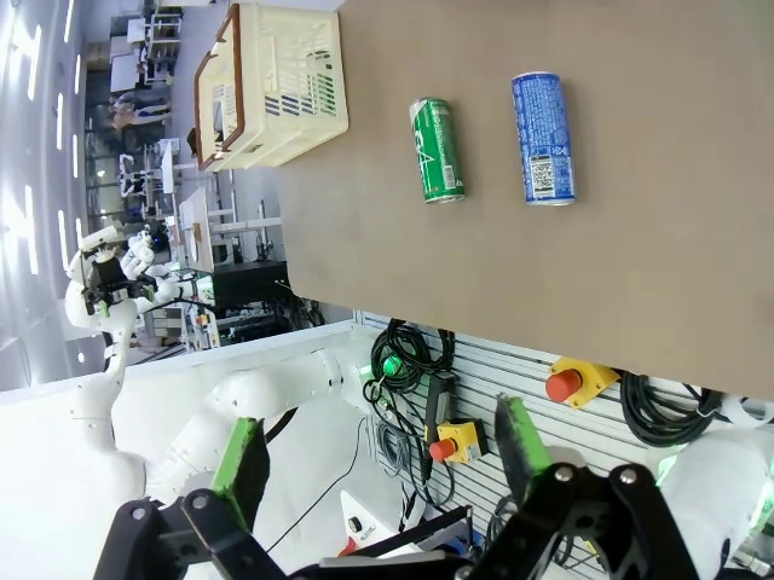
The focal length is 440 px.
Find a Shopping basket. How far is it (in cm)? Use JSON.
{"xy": [277, 83], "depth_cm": 66.8}
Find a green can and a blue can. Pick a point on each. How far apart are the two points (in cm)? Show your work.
Green can: pixel (438, 150), depth ~ 52.1 cm
Blue can: pixel (542, 137), depth ~ 38.9 cm
Gap across the image ~ 9.1 cm
Depth gap = 52.1 - 38.9 = 13.2 cm
Total distance = sqrt(gap across the image**2 + depth gap**2) = sqrt(9.1**2 + 13.2**2) = 16.0 cm
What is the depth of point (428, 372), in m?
0.88
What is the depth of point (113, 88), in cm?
538.9
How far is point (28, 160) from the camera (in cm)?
332.0
